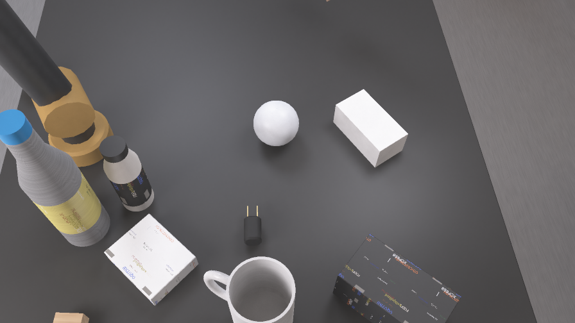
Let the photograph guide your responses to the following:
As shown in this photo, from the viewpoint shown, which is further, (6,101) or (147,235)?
(6,101)

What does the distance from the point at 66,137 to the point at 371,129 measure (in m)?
0.408

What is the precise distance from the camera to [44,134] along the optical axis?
751mm

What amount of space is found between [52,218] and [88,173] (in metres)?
0.136

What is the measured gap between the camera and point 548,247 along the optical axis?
1.386m

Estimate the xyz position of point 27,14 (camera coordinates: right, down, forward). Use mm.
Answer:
(-932, -528, 1832)

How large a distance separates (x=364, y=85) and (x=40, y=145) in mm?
487

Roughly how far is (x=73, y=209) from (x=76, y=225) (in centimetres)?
3.7

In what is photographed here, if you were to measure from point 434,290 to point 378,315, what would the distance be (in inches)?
2.72

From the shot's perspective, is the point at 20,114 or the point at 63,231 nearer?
the point at 20,114

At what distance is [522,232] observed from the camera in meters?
1.409

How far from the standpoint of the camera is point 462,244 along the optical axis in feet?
2.196

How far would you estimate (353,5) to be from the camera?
2.976 ft

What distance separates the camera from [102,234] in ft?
2.172

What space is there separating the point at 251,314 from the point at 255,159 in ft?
0.733

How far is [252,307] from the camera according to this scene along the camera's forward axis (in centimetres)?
61.8

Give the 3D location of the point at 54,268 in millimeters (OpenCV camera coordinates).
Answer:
(-293, 135, 645)

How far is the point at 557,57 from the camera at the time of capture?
5.766 ft

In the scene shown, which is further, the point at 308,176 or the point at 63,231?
the point at 308,176

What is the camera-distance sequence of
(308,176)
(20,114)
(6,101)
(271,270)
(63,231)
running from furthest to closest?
1. (6,101)
2. (308,176)
3. (63,231)
4. (271,270)
5. (20,114)

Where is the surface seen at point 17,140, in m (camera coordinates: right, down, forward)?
(-0.255, -0.020, 0.482)

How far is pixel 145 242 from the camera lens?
0.637 m

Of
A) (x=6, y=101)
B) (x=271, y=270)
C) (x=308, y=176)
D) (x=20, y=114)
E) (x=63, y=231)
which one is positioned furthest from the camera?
(x=6, y=101)
